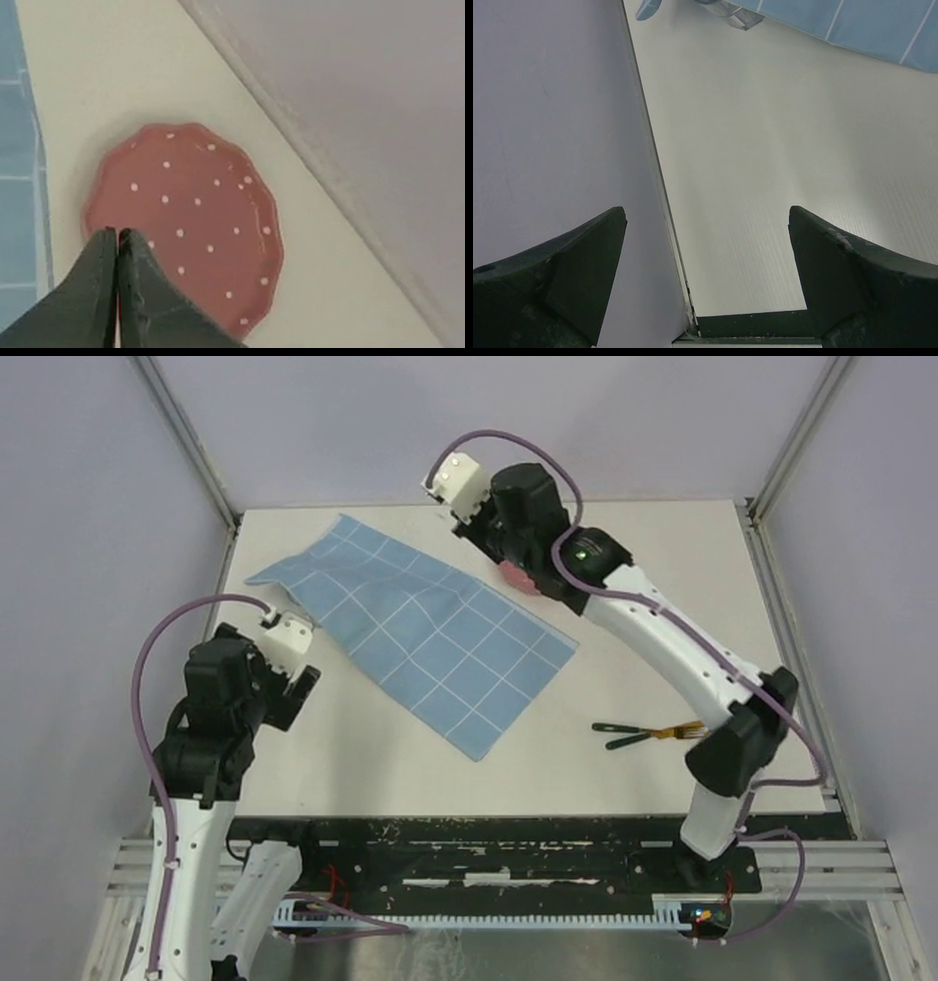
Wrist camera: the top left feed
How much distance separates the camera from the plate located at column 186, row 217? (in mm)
540
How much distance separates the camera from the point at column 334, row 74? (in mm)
565
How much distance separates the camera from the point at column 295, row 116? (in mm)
622
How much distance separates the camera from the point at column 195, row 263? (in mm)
535
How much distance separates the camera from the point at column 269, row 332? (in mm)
579
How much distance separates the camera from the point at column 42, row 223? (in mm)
466
